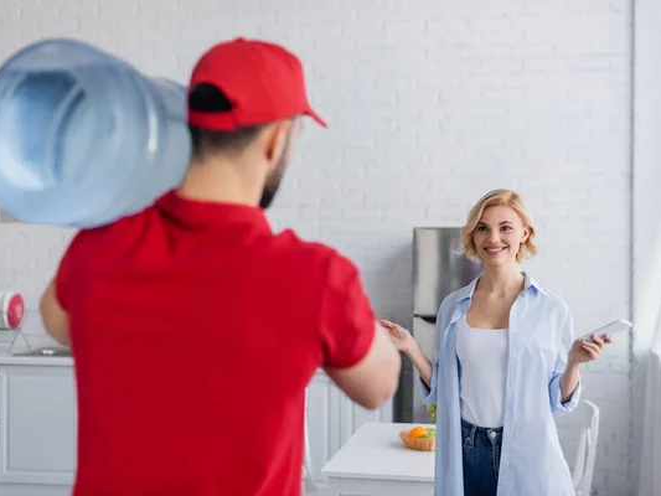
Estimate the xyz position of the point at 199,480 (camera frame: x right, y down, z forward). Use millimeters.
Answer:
(-168, 298, 1205)

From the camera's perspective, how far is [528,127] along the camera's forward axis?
17.3 ft

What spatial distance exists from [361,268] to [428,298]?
632 mm

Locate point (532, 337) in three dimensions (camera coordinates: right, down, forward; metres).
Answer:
(0.63, 0.28, 2.89)

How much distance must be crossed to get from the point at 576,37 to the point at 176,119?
14.5ft

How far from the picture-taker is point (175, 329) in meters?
1.18

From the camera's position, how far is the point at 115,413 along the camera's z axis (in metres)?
1.22

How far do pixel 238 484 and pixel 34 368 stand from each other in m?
4.26

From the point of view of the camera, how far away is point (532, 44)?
526 cm

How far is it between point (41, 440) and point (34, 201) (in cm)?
433

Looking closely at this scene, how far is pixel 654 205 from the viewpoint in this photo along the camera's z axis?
5.11 metres

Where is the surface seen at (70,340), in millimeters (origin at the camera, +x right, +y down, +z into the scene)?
(-358, 127, 1296)

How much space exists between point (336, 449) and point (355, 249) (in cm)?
116

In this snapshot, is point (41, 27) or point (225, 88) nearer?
point (225, 88)

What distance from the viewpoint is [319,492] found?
431cm

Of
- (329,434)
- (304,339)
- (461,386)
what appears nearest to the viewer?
(304,339)

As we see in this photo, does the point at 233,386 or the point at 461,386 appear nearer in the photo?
the point at 233,386

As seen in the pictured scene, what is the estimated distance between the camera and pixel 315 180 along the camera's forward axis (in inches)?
215

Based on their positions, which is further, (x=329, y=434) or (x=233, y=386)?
(x=329, y=434)

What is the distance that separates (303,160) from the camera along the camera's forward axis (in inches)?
216

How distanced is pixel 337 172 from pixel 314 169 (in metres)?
0.14

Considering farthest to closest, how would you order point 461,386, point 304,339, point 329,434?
point 329,434 > point 461,386 > point 304,339

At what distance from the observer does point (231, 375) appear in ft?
3.86
